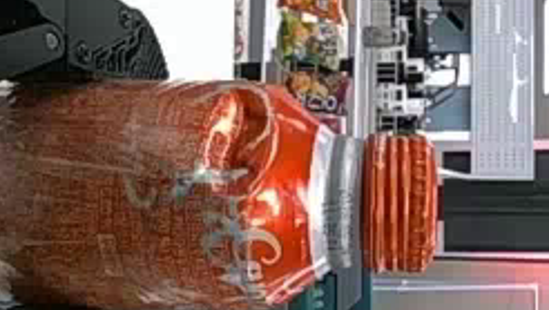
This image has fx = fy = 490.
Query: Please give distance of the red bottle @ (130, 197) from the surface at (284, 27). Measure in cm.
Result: Somewhere around 151.9 cm.
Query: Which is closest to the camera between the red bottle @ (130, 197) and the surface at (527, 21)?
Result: The red bottle @ (130, 197) is closer to the camera.
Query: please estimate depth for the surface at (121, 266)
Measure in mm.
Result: I'd say 136 mm.
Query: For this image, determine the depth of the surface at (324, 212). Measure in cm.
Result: 13.4 cm, roughly.
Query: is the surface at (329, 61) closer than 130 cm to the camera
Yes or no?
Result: No
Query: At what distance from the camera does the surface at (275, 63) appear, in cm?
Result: Its depth is about 157.5 cm.
